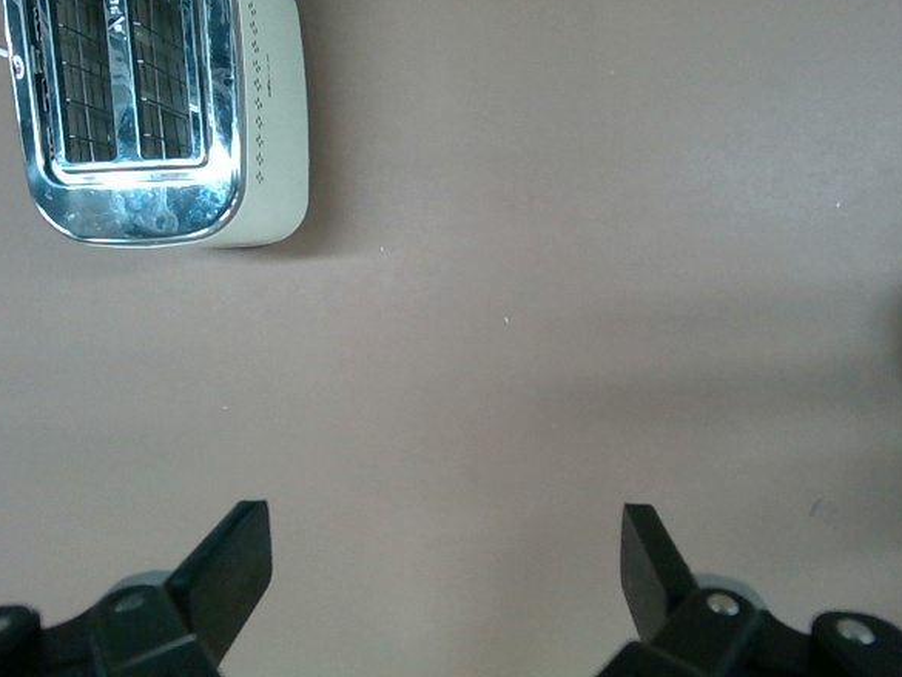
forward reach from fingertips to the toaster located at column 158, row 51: 28.1 cm
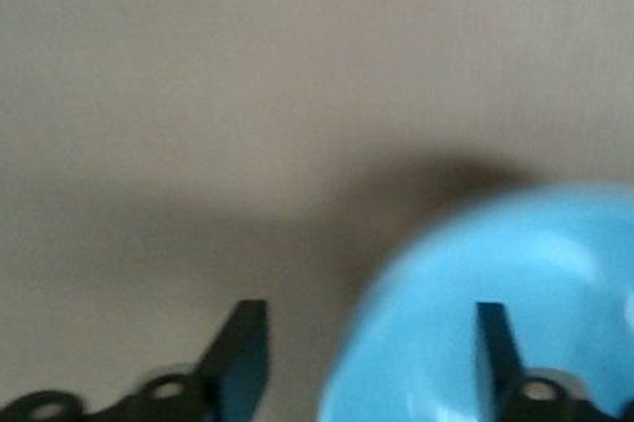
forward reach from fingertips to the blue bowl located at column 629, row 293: 4.0 cm
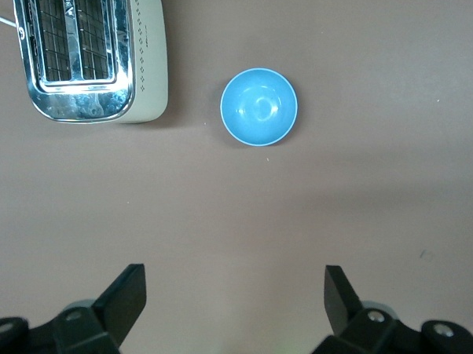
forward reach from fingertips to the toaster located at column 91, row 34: 28.8 cm
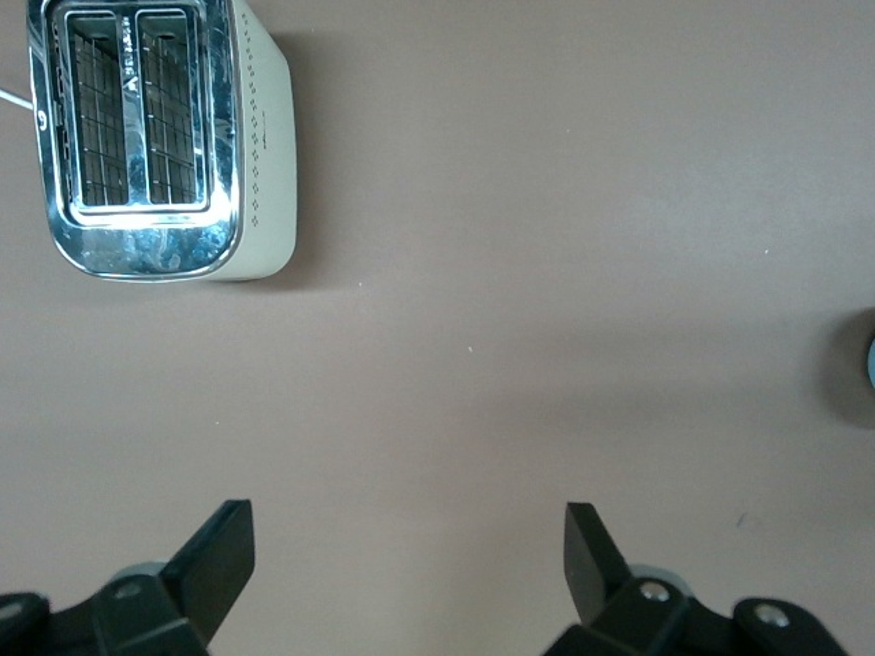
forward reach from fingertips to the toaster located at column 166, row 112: 27.6 cm
